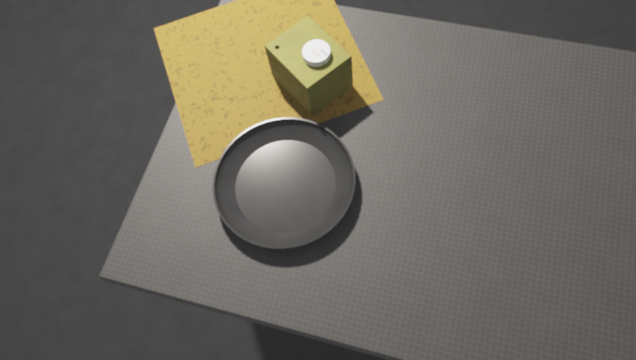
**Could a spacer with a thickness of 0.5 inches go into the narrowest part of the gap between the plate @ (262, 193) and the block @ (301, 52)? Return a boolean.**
True

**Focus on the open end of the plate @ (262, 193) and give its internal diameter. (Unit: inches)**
8.3 inches.

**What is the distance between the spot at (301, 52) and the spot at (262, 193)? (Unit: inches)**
9.0 inches.

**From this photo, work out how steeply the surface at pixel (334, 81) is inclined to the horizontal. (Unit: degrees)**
90°.

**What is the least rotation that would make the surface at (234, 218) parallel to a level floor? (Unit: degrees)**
30°.

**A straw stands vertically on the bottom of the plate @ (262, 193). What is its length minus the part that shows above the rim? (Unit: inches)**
0.8 inches.

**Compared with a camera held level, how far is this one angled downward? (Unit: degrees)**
65°.

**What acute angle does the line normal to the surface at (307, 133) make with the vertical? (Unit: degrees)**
29°.

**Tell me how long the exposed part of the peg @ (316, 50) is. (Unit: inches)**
0.4 inches.

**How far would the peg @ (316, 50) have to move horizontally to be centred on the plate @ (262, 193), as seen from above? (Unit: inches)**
7.6 inches.

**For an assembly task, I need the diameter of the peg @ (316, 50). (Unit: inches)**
1.7 inches.

